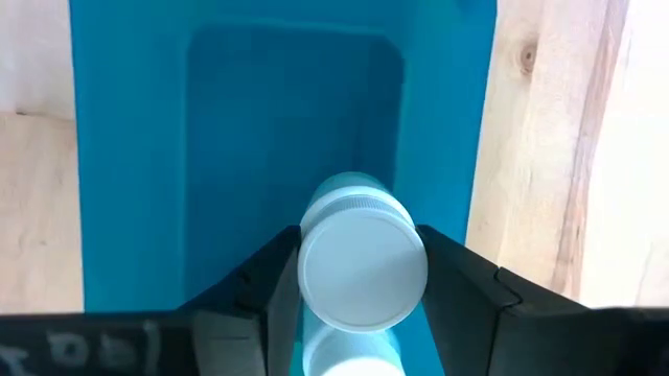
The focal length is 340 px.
What distance separates the white capped pill bottle at pixel [362, 264] from the point at [264, 49], in cm? No need to be exact. Answer in JSON. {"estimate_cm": 12}
The point at [480, 120] is how far from the point at [50, 251], in cm? No need to be exact. Answer in JSON. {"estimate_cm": 23}
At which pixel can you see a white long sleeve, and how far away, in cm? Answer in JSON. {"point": null, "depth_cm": null}
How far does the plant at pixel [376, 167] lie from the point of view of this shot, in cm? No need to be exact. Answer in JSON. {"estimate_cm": null}
